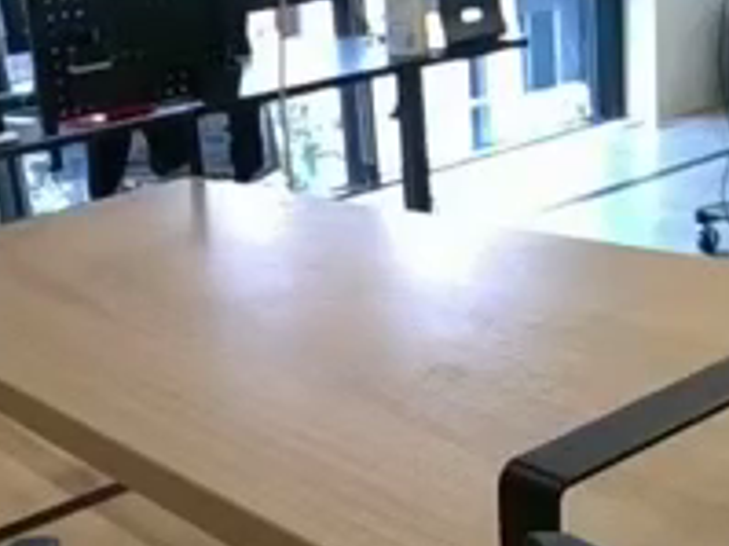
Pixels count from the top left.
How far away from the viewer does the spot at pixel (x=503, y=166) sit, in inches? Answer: 188.2 in
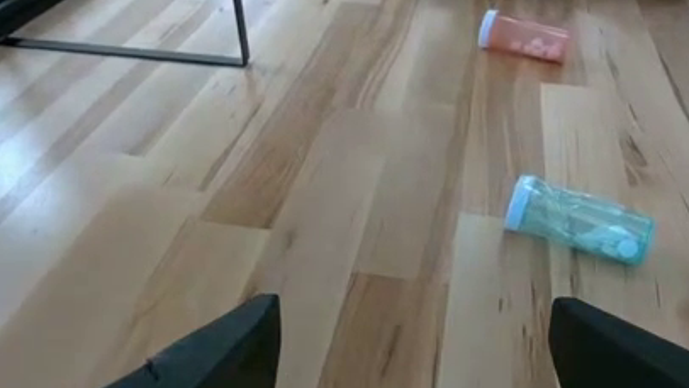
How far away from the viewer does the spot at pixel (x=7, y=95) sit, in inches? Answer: 14.7 in
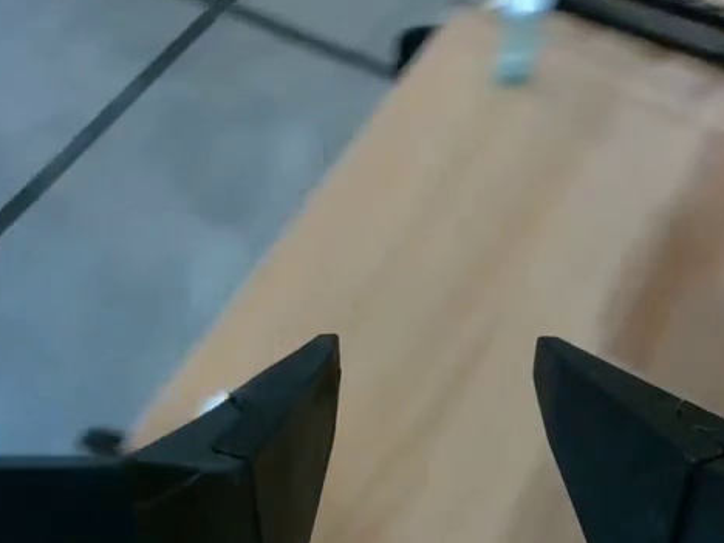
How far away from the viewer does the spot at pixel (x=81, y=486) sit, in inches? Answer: 1.4 in
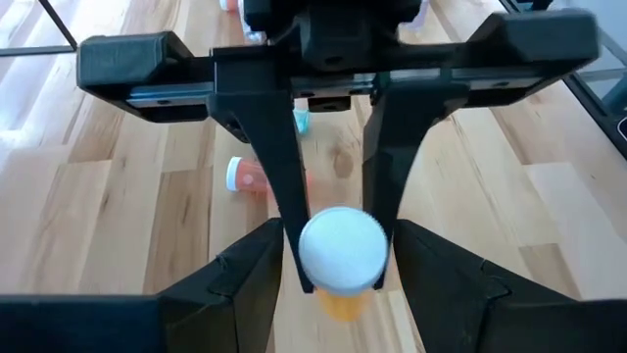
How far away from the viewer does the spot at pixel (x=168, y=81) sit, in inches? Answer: 4.6 in
